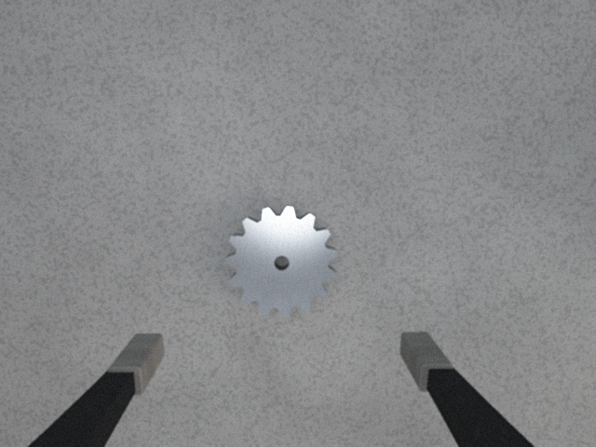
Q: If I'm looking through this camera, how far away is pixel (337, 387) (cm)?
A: roughly 19 cm
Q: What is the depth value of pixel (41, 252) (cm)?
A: roughly 18 cm
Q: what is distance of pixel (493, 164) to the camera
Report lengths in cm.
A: roughly 18 cm
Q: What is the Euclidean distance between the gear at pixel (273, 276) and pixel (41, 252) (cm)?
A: roughly 11 cm
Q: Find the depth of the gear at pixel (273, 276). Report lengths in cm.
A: roughly 17 cm
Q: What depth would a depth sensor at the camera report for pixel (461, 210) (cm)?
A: roughly 18 cm
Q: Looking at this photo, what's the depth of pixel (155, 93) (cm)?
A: roughly 17 cm
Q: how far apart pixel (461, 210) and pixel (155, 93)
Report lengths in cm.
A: roughly 16 cm
